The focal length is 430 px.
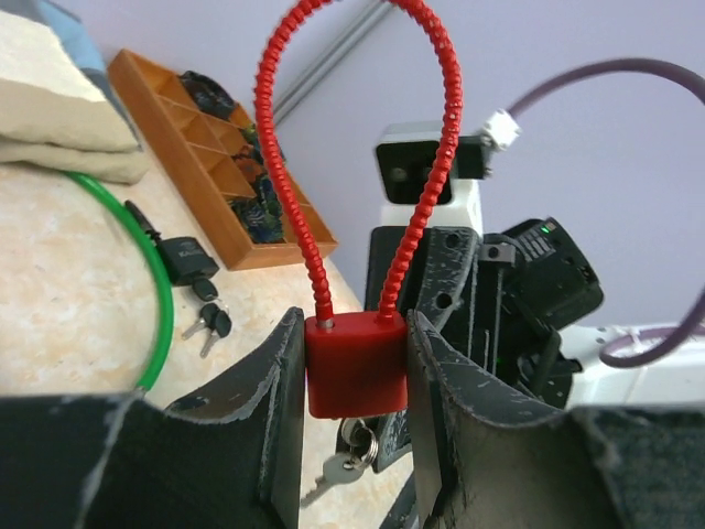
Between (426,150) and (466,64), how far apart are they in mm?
643

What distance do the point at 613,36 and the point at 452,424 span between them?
825mm

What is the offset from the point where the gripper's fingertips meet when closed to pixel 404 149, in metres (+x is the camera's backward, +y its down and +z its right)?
(-0.081, -0.081, 0.024)

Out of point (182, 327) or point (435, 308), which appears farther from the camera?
point (182, 327)

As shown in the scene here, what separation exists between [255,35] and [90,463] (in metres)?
0.817

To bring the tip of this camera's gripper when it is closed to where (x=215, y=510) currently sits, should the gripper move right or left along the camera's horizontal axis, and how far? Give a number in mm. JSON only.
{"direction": "left", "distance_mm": 21}

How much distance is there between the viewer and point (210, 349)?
43.6 cm

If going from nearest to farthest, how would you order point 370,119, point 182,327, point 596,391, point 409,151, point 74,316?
point 409,151
point 596,391
point 74,316
point 182,327
point 370,119

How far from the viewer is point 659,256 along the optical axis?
0.665 metres

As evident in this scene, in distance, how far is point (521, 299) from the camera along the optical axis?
0.914ft

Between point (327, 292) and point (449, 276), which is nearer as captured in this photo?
point (327, 292)

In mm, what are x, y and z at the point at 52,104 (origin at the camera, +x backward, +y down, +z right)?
(-399, -151, -287)

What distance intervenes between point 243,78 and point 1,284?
608 millimetres

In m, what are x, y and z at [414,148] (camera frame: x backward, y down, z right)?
(-0.228, -0.062, 0.030)

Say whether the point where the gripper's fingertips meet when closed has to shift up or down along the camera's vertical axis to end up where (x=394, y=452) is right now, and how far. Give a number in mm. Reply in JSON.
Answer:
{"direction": "down", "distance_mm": 53}

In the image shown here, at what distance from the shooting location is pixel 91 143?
423mm

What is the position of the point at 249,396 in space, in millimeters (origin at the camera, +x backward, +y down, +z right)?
(-79, 24, -20)

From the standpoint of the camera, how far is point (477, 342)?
0.214 metres

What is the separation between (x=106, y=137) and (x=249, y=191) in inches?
8.23

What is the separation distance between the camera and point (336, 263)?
2.885 ft

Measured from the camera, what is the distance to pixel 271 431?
80 millimetres

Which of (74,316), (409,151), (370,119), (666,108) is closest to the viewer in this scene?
(409,151)

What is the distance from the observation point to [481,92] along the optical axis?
2.505 ft

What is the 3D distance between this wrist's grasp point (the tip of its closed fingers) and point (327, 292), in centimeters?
2.0

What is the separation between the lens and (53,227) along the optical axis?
1.240ft

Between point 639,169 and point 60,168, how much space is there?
777 mm

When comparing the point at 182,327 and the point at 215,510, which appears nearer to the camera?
the point at 215,510
